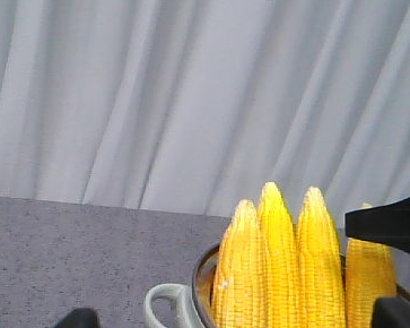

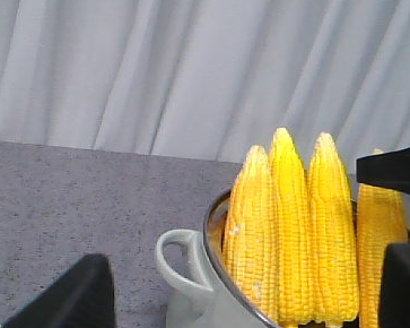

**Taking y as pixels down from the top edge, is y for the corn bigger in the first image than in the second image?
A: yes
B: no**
A: yes

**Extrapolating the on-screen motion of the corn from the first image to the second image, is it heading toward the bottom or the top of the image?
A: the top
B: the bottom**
A: the top

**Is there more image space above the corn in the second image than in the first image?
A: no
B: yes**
A: no

